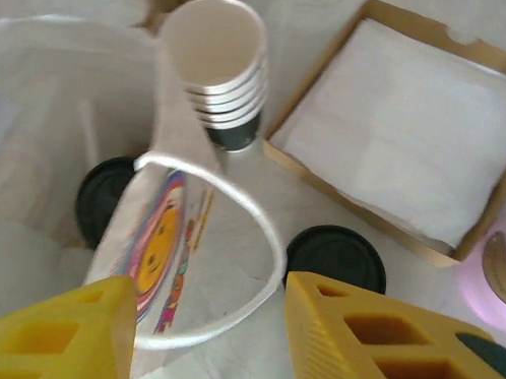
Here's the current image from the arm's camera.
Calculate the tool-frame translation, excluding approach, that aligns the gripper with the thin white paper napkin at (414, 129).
Move 21.4cm to the right and 9.2cm down.

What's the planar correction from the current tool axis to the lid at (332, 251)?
Shift 11.1cm to the right and 16.4cm down.

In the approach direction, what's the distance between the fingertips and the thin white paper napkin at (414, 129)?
About 30.5cm along the axis.

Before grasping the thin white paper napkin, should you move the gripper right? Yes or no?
yes

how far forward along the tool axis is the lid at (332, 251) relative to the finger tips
Looks like 20.4cm.

